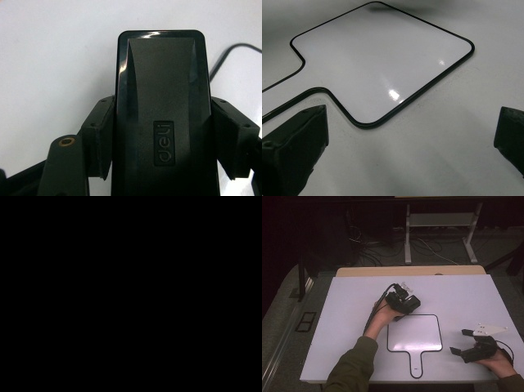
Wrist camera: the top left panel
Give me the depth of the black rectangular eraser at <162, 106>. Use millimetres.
81
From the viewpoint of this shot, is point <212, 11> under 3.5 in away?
No
